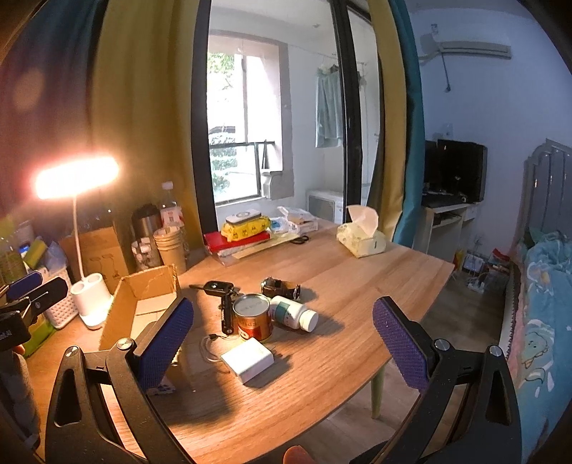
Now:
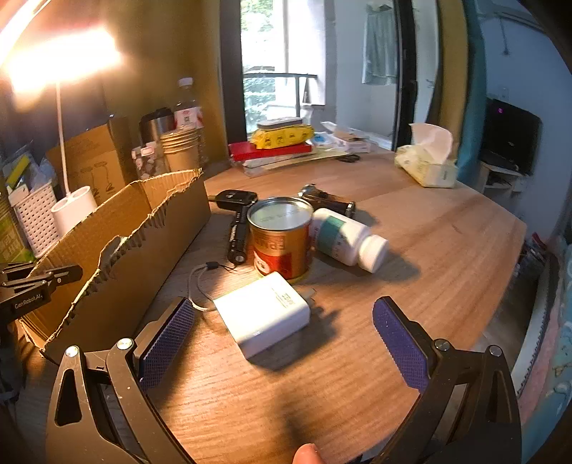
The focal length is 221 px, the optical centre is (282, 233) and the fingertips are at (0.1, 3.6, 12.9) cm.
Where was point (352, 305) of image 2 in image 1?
[299, 351]
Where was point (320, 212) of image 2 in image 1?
[274, 299]
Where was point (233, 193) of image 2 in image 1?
[216, 284]
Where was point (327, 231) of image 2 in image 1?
[279, 311]
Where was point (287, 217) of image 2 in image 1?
[255, 307]
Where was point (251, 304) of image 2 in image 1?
[241, 355]
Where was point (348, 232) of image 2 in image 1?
[291, 311]
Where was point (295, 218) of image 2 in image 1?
[259, 307]
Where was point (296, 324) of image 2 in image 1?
[267, 364]
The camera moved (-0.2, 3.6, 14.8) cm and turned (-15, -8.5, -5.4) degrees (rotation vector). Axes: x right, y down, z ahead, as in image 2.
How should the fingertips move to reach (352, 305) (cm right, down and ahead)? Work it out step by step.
Match in image 1: (299, 351)
Lens distortion: too large to triangulate
Estimated depth ≈ 17.3 cm
Right of the camera ≈ 5.9 cm
Down from the camera ≈ 6.1 cm
From the fingertips = (right, down, depth) - fingertips = (5.9, 6.1, 17.3) - (0.1, 3.6, 12.9) = (5.8, 2.5, 4.4) cm
Between the fingers? no
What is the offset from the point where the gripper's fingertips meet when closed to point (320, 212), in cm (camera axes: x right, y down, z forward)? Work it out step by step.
Match in image 1: (274, 299)
Lens distortion: too large to triangulate
Estimated depth ≈ 21.6 cm
Right of the camera = (x - centre x) · depth / focal length = (320 - 282) · 21.6 / 221 = 3.7 cm
Down from the camera = (y - centre y) · depth / focal length = (212 - 233) · 21.6 / 221 = -2.1 cm
From the fingertips = (right, down, depth) - fingertips = (3.7, -2.1, 21.6) - (0.1, 3.6, 12.9) = (3.6, -5.7, 8.7) cm
Between the fingers? no
